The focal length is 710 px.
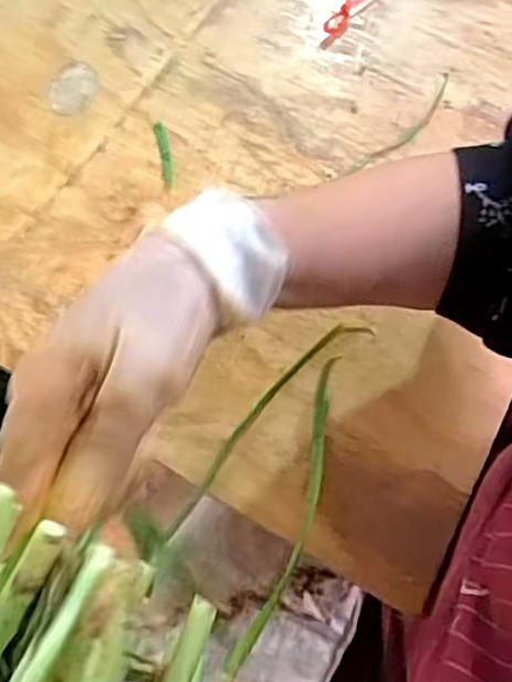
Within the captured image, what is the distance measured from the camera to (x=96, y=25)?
511 millimetres

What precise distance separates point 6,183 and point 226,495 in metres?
0.24

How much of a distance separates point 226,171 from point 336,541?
9.56 inches

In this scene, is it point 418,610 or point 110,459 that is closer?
point 110,459

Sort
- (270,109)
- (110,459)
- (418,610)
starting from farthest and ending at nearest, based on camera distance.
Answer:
(270,109) → (418,610) → (110,459)

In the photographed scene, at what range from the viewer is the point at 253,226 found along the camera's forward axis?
0.28m

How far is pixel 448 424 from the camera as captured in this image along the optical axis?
41.7cm

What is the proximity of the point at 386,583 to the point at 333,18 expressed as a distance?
39.6 cm

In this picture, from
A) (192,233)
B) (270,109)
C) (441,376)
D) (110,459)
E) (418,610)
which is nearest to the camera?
(110,459)

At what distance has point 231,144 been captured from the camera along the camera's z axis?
0.48m

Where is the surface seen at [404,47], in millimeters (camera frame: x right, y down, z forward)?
(113, -223, 522)

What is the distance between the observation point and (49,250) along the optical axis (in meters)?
0.44

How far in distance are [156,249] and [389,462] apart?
21.3 cm

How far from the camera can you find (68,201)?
0.46m

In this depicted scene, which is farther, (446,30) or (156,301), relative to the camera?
(446,30)

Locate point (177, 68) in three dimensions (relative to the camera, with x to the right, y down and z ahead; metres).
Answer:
(-0.057, -0.198, 0.500)

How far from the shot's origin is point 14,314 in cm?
42.6

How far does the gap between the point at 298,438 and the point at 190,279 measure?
0.18 metres

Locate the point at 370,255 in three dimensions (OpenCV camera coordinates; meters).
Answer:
(0.050, -0.038, 0.307)

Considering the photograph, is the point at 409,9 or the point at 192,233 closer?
the point at 192,233

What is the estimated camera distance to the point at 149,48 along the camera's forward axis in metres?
0.51

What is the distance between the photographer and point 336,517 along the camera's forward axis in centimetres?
39.4

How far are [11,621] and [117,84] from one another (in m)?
0.39
